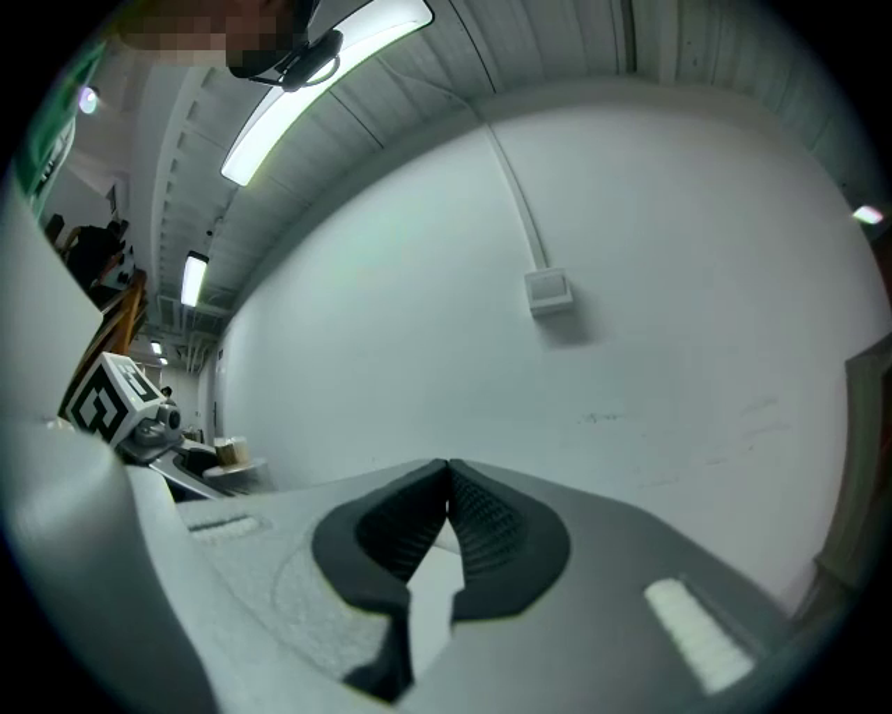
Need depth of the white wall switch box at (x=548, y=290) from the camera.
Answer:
15.1 in
